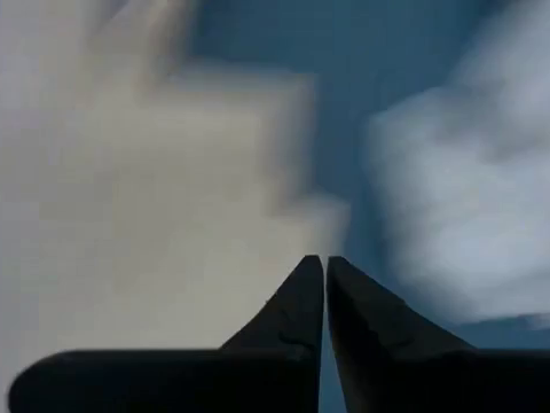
- please estimate depth for pixel (410, 234)
A) 18 in
B) 9 in
- B
- Depth estimate for pixel (307, 70), please.
A) 4 in
B) 7 in
- B
- From the camera, how far is pixel (402, 210)?
A) 19 in
B) 9 in
- B
